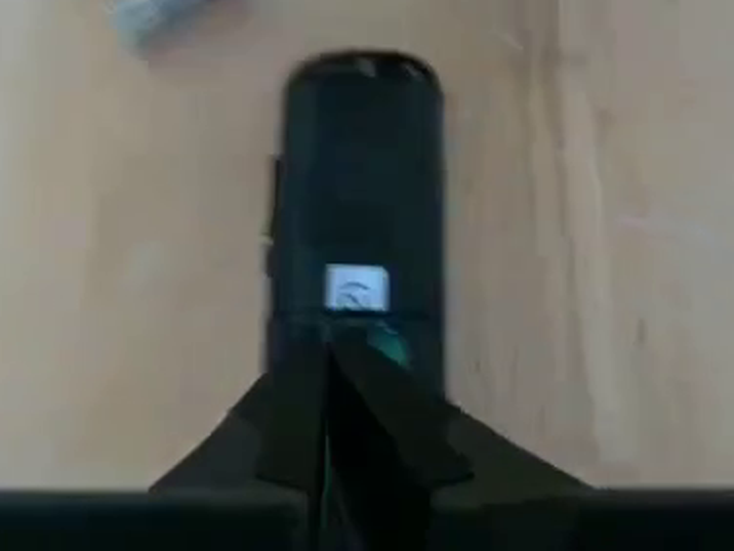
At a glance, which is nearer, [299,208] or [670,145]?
[299,208]

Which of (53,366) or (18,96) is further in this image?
(18,96)

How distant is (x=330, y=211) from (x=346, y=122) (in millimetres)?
22

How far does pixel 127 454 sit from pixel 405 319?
6.8 cm

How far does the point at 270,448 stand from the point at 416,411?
2.0 centimetres

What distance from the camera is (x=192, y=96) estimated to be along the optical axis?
0.552 ft

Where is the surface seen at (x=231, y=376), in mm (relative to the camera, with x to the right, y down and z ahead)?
(-31, 23, 144)

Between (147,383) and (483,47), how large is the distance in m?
0.121

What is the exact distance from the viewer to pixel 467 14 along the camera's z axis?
175 mm

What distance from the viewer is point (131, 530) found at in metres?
0.034

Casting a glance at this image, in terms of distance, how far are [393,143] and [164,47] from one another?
0.256ft

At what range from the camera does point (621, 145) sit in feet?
0.538

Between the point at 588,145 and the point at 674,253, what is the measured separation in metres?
0.032

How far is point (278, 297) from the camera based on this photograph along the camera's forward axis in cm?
13.6

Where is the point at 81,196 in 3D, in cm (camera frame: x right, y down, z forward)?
(-7.5, -2.1, 15.8)

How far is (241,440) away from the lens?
0.067 meters

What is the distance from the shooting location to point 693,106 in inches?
6.58

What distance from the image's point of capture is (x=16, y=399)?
0.141 m

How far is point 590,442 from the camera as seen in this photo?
143 millimetres

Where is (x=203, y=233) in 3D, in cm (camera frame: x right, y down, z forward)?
(-4.1, -1.0, 15.5)

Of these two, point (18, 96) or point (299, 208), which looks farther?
point (18, 96)
